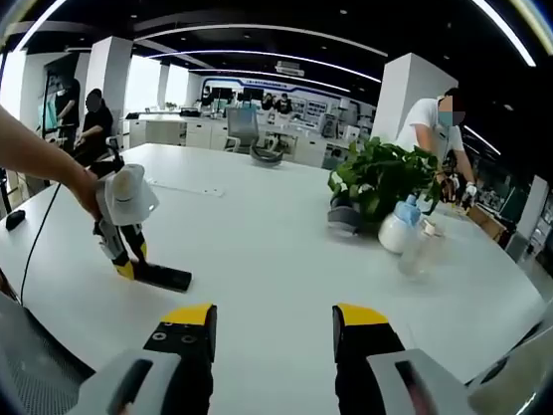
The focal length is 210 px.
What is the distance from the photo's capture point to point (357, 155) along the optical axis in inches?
23.43

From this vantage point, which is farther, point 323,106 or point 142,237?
point 323,106

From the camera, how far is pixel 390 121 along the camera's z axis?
252.5 cm

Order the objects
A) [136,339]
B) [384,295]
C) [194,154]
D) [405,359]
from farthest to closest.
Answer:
1. [194,154]
2. [384,295]
3. [136,339]
4. [405,359]

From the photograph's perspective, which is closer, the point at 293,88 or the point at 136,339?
the point at 136,339

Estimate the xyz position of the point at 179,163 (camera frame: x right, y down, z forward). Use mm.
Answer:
(-442, -202, 872)

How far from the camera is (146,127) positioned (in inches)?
101.73

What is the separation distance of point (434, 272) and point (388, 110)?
2.94m

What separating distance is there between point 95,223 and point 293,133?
108.18 inches

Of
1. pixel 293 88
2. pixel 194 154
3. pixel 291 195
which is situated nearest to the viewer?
pixel 291 195

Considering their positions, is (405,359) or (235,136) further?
(235,136)

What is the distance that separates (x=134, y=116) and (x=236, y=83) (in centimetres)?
338.9

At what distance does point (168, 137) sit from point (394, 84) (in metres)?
3.40

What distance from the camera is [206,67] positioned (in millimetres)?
4928

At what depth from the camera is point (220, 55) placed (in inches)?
176.93

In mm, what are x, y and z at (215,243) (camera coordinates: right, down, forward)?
(-132, 77, 435)

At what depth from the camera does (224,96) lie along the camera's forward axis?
4887mm

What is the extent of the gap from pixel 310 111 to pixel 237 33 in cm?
280.1

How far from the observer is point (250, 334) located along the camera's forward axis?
0.26 m

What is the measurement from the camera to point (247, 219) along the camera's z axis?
547 mm

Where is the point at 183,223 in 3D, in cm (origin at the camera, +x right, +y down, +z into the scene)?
(-22.8, 3.8, 47.8)

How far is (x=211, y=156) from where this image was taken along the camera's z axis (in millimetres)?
1042

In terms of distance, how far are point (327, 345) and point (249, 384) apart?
13.1cm
